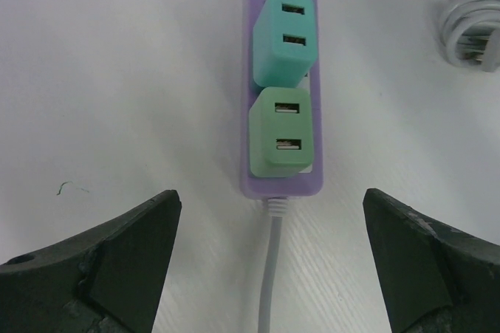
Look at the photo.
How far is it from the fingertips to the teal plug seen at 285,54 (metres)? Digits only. 0.069
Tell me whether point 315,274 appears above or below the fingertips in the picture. below
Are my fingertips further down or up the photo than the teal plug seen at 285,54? down
